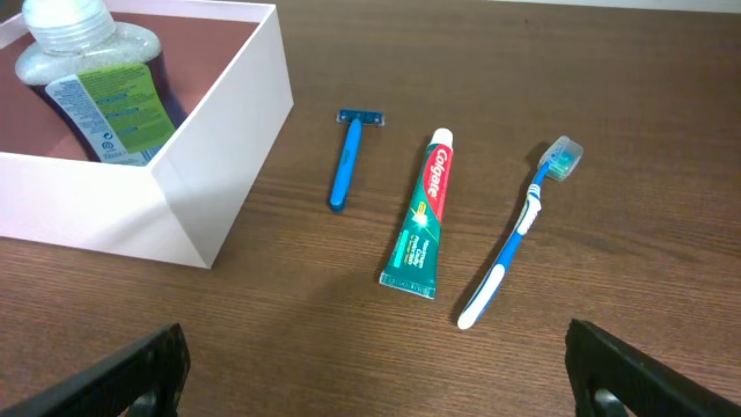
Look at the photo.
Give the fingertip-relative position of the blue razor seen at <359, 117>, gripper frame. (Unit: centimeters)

left 0.9 cm, up 0.4 cm, forward 27.1 cm

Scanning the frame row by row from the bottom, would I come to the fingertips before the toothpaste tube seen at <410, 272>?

yes

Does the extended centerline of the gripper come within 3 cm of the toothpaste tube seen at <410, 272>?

no

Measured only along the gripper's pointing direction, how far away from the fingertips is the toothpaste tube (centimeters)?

about 12.5 cm

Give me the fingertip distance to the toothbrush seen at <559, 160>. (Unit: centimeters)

about 26.0 cm

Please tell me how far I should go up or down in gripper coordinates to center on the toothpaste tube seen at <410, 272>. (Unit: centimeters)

down 6.4 cm

